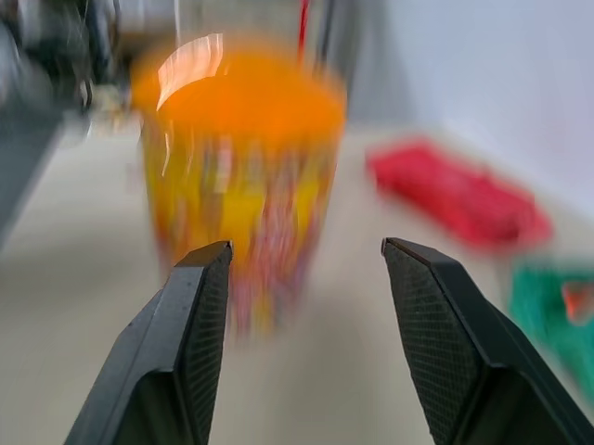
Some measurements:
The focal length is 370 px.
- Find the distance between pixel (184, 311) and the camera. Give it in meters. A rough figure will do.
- Approx. 0.07 m
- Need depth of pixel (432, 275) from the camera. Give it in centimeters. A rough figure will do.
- Approx. 7 cm
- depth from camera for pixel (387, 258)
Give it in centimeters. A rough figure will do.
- Approx. 10 cm
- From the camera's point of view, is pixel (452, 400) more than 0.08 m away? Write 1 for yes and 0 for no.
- 0
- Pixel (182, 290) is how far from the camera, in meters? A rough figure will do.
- Approx. 0.07 m
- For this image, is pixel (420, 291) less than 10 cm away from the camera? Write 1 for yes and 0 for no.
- 1
